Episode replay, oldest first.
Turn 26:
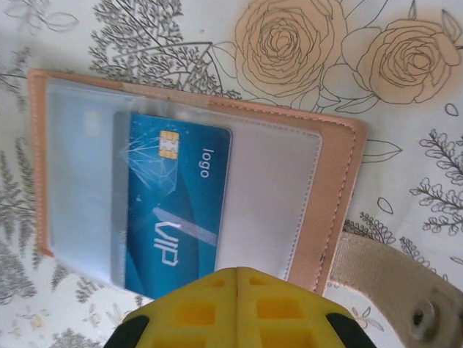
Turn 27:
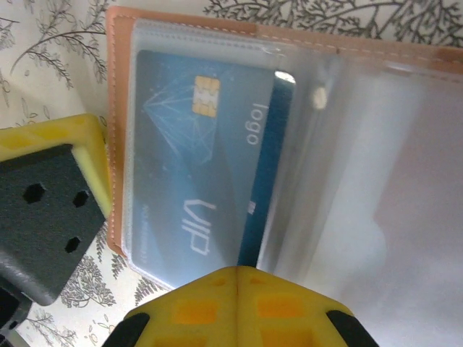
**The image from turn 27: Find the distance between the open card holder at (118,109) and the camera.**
115 millimeters

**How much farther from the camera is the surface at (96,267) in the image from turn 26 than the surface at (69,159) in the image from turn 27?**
59 millimeters

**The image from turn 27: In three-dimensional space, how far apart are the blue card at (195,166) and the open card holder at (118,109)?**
48 millimeters

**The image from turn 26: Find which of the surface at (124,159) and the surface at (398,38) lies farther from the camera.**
the surface at (124,159)

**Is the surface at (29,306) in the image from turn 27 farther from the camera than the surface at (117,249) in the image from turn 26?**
no

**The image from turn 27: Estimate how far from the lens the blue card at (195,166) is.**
91 millimeters

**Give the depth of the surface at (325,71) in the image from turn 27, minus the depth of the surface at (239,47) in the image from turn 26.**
-38 millimeters

